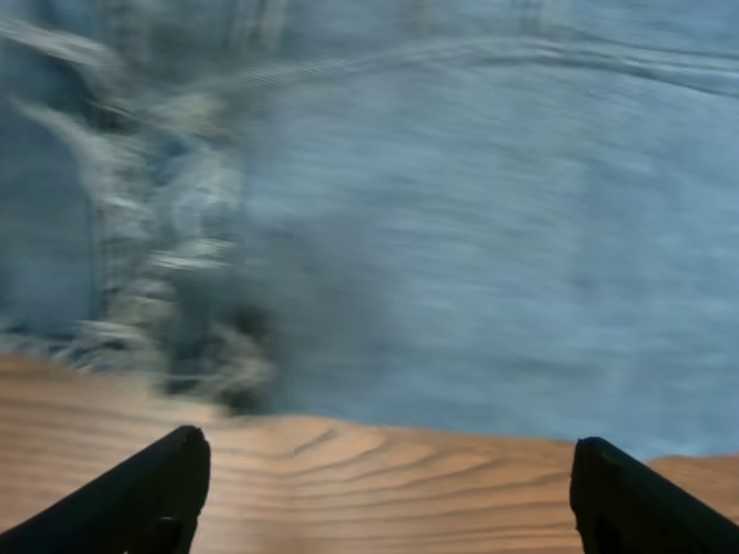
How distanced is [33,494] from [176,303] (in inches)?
4.36

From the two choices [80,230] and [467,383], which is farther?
[467,383]

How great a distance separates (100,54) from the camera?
187 millimetres

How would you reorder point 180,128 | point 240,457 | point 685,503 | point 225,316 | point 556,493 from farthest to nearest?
point 556,493 → point 240,457 → point 225,316 → point 180,128 → point 685,503

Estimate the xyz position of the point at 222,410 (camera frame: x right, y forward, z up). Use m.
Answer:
(-0.068, 0.234, -0.062)

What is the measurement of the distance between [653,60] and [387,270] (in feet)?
0.516

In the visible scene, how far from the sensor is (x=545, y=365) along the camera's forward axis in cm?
26.0

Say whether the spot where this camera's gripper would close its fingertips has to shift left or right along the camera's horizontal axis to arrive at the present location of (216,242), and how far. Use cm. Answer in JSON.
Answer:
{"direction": "left", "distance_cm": 6.8}

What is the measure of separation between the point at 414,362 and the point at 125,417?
13.4 cm

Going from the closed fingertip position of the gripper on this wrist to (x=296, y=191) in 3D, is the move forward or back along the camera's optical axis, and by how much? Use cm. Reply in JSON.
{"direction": "forward", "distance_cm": 11.8}

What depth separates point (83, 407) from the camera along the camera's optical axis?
22.2cm

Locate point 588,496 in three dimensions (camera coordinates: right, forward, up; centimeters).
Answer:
(3.9, 8.6, -3.9)

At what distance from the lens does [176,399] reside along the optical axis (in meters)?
0.229

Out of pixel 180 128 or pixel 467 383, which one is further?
pixel 467 383

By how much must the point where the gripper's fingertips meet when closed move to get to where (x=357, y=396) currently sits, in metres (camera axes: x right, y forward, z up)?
(-0.009, 0.150, -0.024)

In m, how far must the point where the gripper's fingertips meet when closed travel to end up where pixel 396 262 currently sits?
0.141

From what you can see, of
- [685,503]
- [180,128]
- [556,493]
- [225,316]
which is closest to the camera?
[685,503]

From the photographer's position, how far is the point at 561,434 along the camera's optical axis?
275mm

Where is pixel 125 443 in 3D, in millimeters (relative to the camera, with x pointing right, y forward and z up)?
(-110, 231, -76)

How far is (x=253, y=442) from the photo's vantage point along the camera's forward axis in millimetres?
242

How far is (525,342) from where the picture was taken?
25.4cm

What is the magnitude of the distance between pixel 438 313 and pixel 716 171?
0.162 m

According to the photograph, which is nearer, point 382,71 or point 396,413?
point 382,71

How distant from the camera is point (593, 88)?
0.223 m

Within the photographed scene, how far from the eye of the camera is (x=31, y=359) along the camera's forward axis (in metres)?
0.213

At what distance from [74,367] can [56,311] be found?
0.083ft

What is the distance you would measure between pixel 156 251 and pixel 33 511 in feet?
0.443
